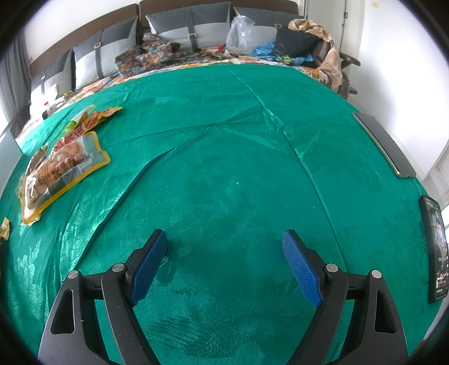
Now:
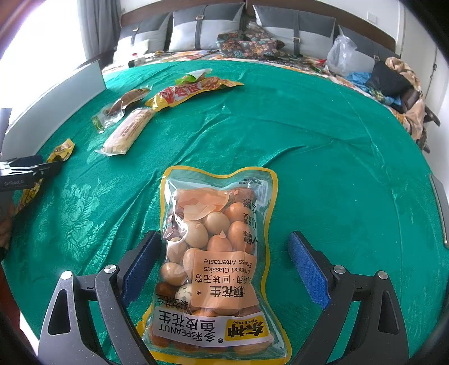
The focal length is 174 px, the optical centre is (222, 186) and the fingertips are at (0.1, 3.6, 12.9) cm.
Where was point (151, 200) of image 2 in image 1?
[60, 253]
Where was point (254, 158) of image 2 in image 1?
[123, 183]
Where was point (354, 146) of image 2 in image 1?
[236, 122]
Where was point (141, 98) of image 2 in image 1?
[43, 159]
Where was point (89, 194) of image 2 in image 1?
[27, 262]
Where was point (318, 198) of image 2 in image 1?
[187, 200]
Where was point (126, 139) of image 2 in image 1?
[37, 206]
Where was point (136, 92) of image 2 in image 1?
[39, 154]
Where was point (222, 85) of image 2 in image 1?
[102, 118]
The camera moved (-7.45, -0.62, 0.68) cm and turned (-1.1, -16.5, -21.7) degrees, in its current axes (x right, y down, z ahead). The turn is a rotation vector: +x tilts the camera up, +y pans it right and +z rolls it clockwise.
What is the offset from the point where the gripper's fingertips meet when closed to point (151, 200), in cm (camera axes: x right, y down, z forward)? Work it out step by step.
Match in image 1: (60, 253)
Lens distortion: too large to triangulate
Depth by eye ≈ 13.8 cm
Right of the camera ≈ -6.0 cm
Down from the camera ≈ 1.2 cm
From the fingertips = (right, down, depth) - fingertips = (-6.0, 1.2, 13.8) - (0.1, 3.6, 12.9) = (-6.1, -2.4, 0.9) cm
If I closed now, would that point be between the fingertips? no
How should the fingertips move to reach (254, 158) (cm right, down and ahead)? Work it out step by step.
Match in image 1: (123, 183)
Lens distortion: too large to triangulate
Depth by eye ≈ 16.4 cm
Right of the camera = (x - centre x) × depth / focal length = (254 - 222) × 16.4 / 174 = 3.0 cm
Down from the camera = (y - centre y) × depth / focal length = (158 - 186) × 16.4 / 174 = -2.6 cm
From the fingertips = (right, down, depth) - fingertips = (3.0, -2.6, 16.4) - (0.1, 3.6, 12.9) = (2.9, -6.2, 3.5) cm
If I closed now, would that point be between the fingertips? no
